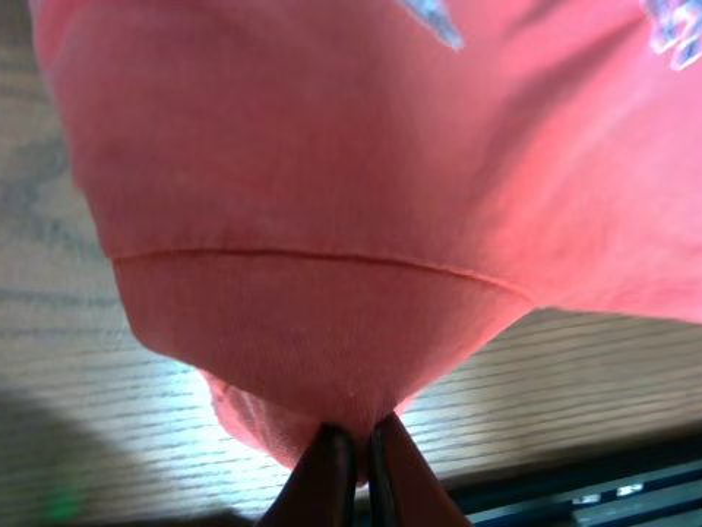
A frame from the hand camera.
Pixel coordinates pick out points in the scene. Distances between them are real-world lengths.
Query: Measure how far the spot at (676,390) and the spot at (332,450) are from each other. Roughly is fine.
Result: 0.27 meters
Query: Under 0.1 meters from the camera, the spot at (148,498)? (yes/no)
Result: no
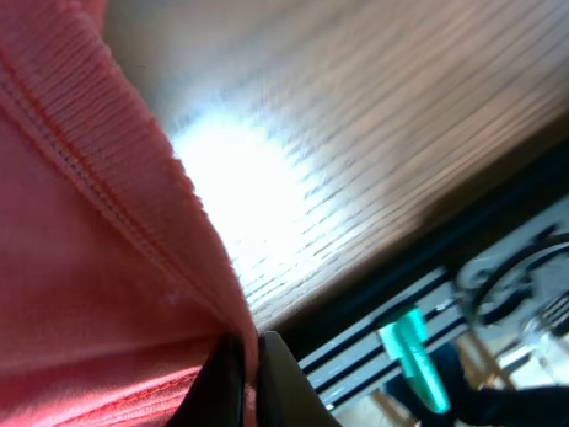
Query: Measure how far the spot at (504,103) and the spot at (269,246) are from each other. Roughly is fine.
Result: 0.12 meters
Query: Under 0.07 meters from the camera, the spot at (262,171)? (yes/no)
Result: no
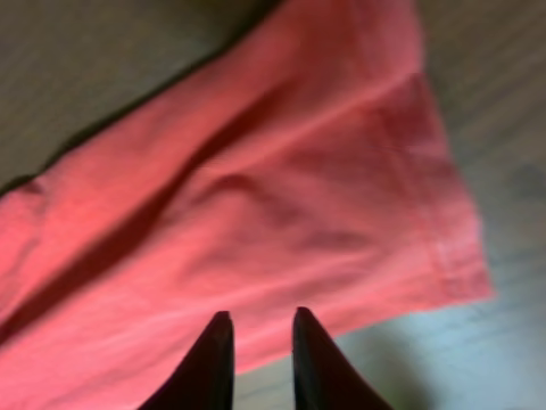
Query: Measure how far the spot at (386,343) and the spot at (530,173) are from each other. Roughly is fine.
Result: 0.12 meters
Query: Under 0.3 meters from the camera, the spot at (531,229)? (yes/no)
Result: yes
